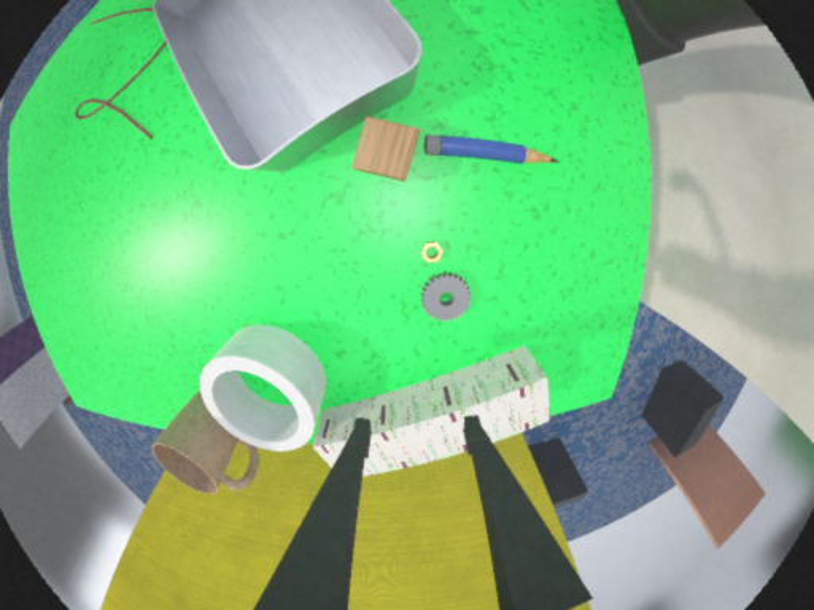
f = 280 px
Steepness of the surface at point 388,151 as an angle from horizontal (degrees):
0
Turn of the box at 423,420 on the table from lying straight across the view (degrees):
21
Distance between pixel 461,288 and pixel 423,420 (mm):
99
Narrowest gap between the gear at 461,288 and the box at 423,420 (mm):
51
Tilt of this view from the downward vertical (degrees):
23
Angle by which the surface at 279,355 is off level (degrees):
90
